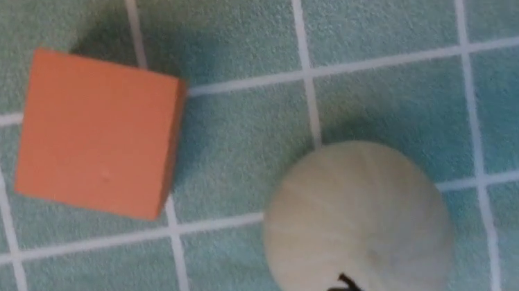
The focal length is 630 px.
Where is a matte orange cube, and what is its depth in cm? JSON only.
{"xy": [105, 107], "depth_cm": 15.3}
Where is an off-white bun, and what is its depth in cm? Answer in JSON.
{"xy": [358, 224], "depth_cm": 16.1}
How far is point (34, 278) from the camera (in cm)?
19.1
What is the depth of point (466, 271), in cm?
19.8
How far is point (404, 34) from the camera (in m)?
0.19
